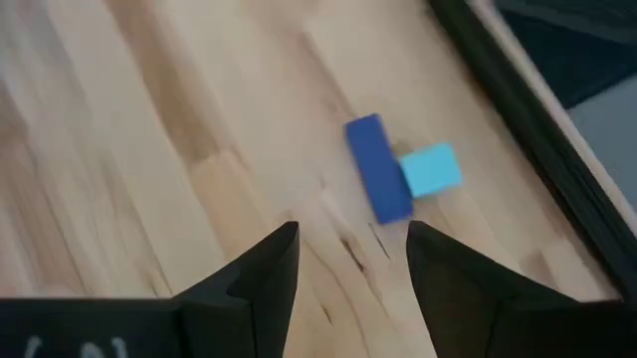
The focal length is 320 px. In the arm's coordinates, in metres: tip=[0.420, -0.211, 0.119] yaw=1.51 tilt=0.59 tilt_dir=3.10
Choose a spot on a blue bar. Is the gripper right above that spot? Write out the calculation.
Blue bar: at (378, 168)
Spot straight below the gripper: (337, 246)
Error right in the picture: about 0.029 m
Error up in the picture: about 0.054 m
Picture right, in the arm's axes = (cos(yaw), sin(yaw)) = (cos(1.51), sin(1.51)) = (0.061, 0.998)
Picture up, in the arm's axes = (-sin(yaw), cos(yaw)) = (-0.998, 0.061)
Move = error right * picture right + error up * picture up = 0.029 * (0.061, 0.998) + 0.054 * (-0.998, 0.061) = (-0.052, 0.032) m
Target = tip + move = (0.420, -0.211) + (-0.052, 0.032) = (0.368, -0.179) m
Length of the move = sqrt((-0.052)^2 + 0.032^2) = 0.061 m
Lined up (within 0.02 m)? 0.061 >= 0.02, so no
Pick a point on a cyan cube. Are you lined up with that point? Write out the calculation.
Cyan cube: at (430, 169)
Spot straight below the gripper: (337, 246)
Error right in the picture: about 0.065 m
Error up in the picture: about 0.052 m
Picture right, in the arm's axes = (cos(yaw), sin(yaw)) = (cos(1.51), sin(1.51)) = (0.061, 0.998)
Picture up, in the arm's axes = (-sin(yaw), cos(yaw)) = (-0.998, 0.061)
Move = error right * picture right + error up * picture up = 0.065 * (0.061, 0.998) + 0.052 * (-0.998, 0.061) = (-0.048, 0.068) m
Target = tip + move = (0.420, -0.211) + (-0.048, 0.068) = (0.372, -0.143) m
Length of the move = sqrt((-0.048)^2 + 0.068^2) = 0.083 m
Lined up (within 0.02 m)? 0.083 >= 0.02, so no
